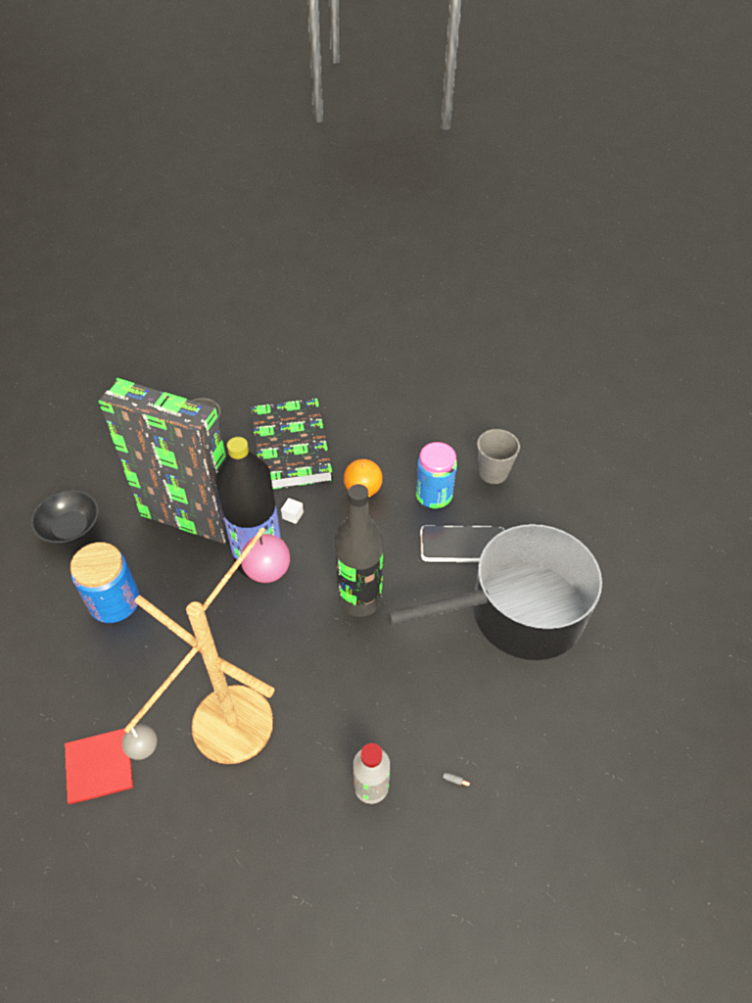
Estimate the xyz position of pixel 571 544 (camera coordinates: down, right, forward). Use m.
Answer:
(0.072, 0.332, 1.390)

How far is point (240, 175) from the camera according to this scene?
2256 millimetres

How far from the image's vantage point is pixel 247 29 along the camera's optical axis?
9.233 feet

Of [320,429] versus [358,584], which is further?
[320,429]

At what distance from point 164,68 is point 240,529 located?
1997mm

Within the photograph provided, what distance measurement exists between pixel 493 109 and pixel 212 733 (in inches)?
81.56

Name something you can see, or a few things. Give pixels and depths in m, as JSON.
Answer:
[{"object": "bottle", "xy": [359, 556], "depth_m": 1.266}, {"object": "box", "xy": [168, 456], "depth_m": 1.348}]

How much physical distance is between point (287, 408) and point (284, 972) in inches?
39.73

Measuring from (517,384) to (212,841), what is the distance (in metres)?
1.089

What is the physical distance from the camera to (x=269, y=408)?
5.503 ft

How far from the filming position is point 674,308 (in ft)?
6.316

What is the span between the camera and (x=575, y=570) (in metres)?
1.420

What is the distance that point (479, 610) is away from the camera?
4.498 feet

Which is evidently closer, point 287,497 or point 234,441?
point 234,441

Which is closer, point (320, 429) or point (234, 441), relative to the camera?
point (234, 441)

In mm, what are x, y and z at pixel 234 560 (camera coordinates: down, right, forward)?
(106, -253, 1460)

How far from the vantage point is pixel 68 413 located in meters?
1.702

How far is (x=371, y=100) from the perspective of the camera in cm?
252.0
